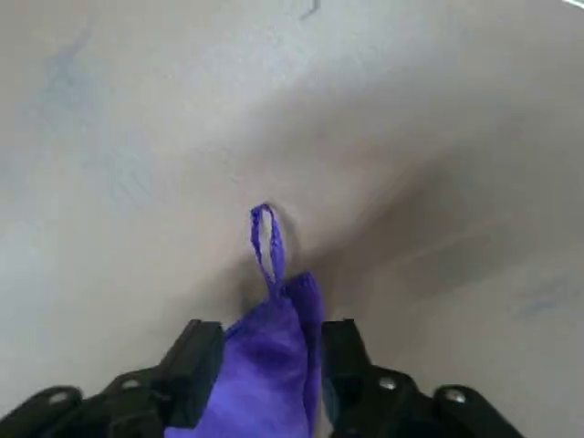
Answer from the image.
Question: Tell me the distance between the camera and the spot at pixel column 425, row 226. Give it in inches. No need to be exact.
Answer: 7

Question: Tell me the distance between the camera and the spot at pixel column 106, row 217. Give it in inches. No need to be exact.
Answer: 8

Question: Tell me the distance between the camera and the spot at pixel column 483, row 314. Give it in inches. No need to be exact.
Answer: 7

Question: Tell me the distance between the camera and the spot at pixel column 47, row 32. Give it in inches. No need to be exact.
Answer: 6

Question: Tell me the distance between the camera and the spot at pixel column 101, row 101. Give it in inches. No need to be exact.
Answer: 7

